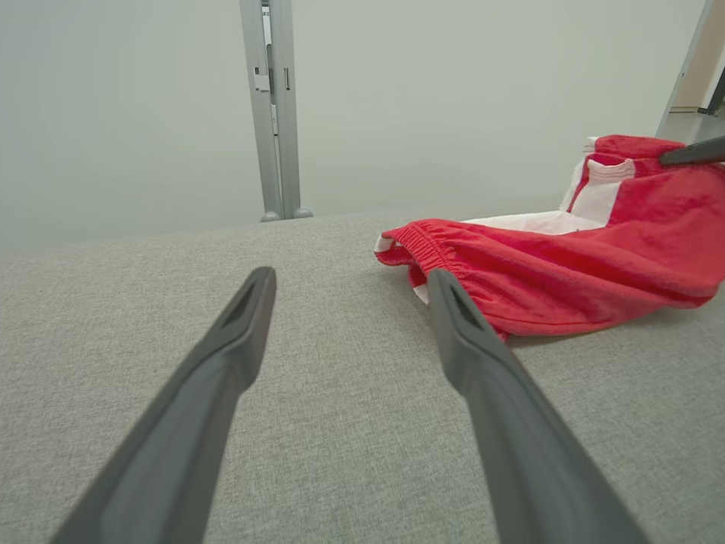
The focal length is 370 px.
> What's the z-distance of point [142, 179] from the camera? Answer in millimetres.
623
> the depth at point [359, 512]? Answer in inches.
6.7
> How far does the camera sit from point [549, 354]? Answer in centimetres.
25.2
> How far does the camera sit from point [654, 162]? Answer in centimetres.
33.2
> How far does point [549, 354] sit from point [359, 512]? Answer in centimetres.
16.0
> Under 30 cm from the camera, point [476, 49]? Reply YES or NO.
NO.
